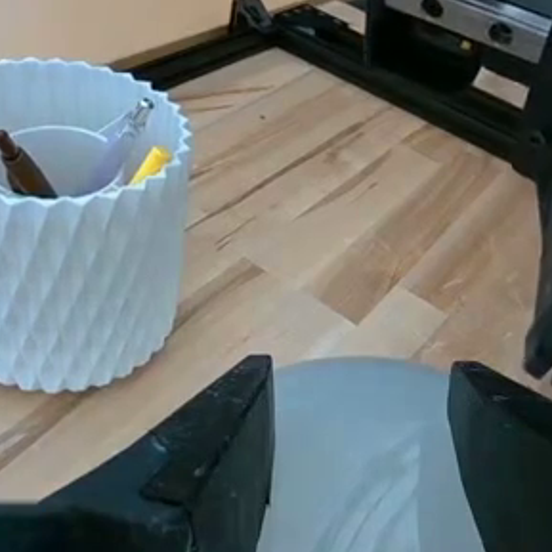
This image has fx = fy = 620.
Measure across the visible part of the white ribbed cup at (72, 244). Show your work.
Actual size: about 15.8 cm
Opposite edges: (22, 60), (109, 381)
Size in pixels = sqrt((109 - 22)^2 + (381 - 60)^2) = 333 px
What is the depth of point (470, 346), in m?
0.38
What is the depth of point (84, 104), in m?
0.30
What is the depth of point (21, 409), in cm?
29.8
